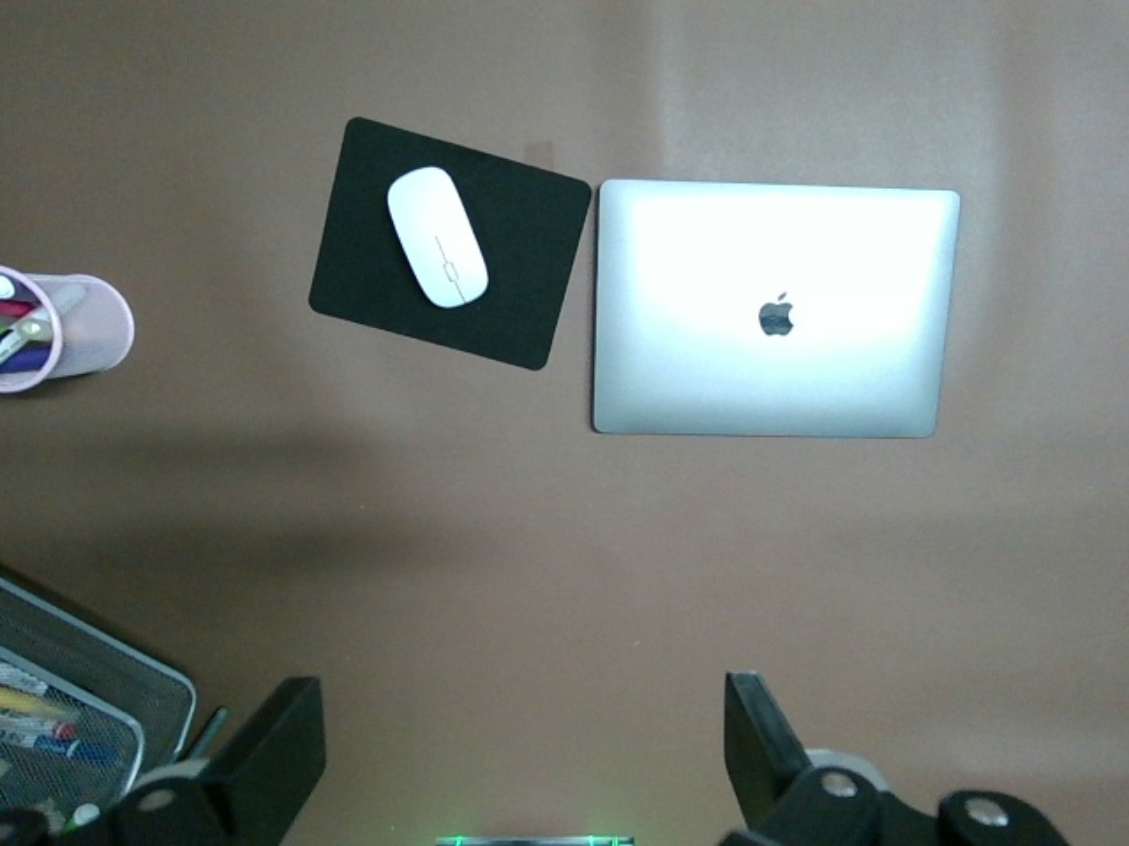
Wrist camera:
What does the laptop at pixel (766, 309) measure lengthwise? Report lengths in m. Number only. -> 0.302
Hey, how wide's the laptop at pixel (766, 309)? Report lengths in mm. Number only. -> 210
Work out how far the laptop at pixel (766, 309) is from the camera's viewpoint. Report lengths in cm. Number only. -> 58.2
